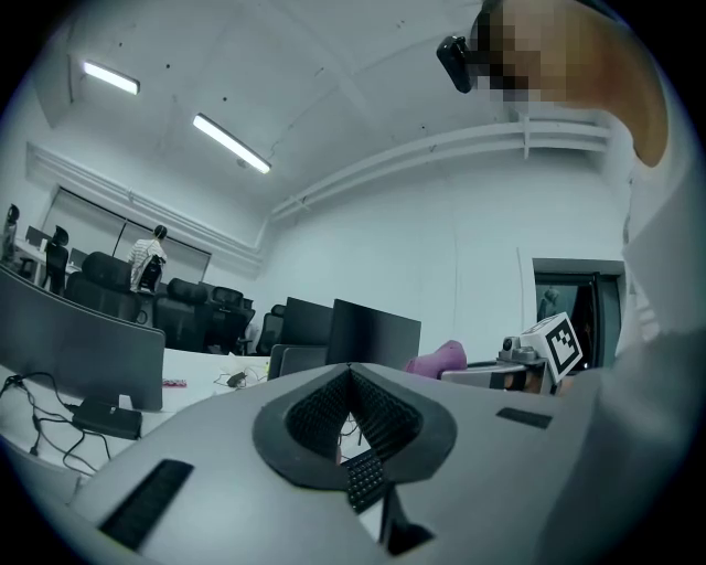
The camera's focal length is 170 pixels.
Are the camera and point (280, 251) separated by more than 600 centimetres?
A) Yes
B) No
B
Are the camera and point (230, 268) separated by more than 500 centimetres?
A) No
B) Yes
A
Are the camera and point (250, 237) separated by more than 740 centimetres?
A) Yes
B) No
B
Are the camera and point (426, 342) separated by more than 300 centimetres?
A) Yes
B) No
B
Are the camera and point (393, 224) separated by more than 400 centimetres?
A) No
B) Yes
A
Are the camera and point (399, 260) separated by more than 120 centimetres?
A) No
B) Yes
B
